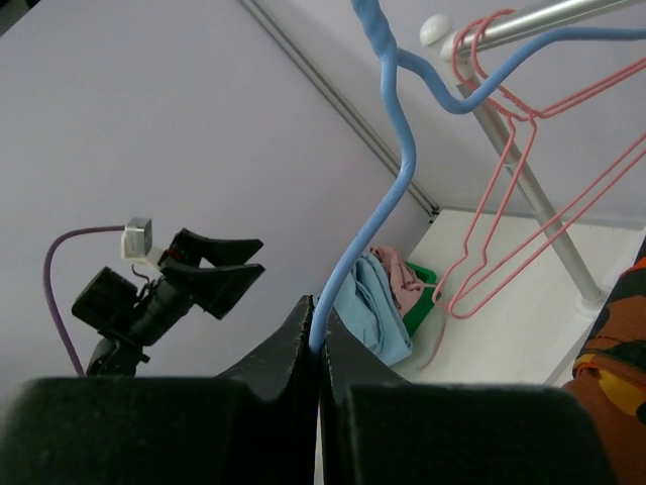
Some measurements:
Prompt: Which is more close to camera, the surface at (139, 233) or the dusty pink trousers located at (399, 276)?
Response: the surface at (139, 233)

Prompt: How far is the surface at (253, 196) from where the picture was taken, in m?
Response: approx. 0.917 metres

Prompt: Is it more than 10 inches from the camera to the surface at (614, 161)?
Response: yes

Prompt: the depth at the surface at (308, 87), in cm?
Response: approx. 93.0 centimetres

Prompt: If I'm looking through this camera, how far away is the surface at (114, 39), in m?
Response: approx. 0.753 metres

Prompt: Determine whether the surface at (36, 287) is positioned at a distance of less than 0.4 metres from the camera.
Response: no

